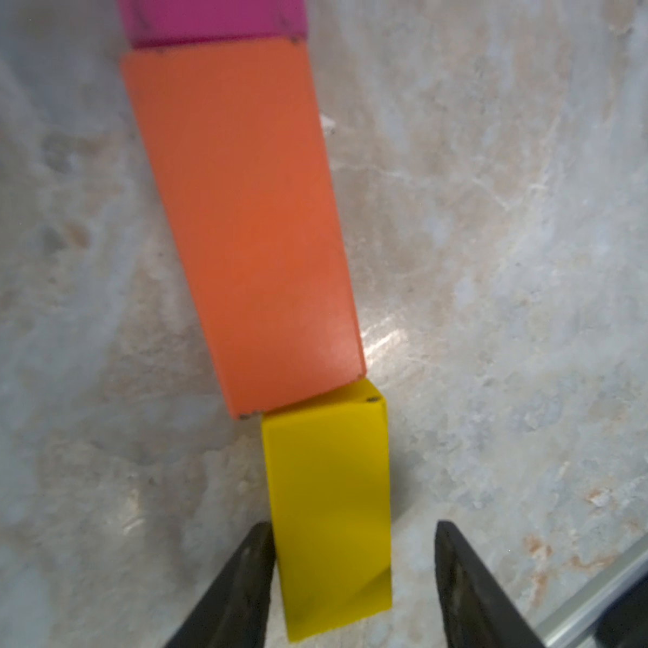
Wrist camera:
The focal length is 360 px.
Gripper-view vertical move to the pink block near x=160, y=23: Up.
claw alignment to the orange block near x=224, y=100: Left: 2 centimeters, up: 9 centimeters.
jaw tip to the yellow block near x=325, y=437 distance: 3 centimeters.
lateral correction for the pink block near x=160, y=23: Left.
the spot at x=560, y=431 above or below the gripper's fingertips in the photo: Above.
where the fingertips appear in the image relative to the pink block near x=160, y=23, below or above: Below.
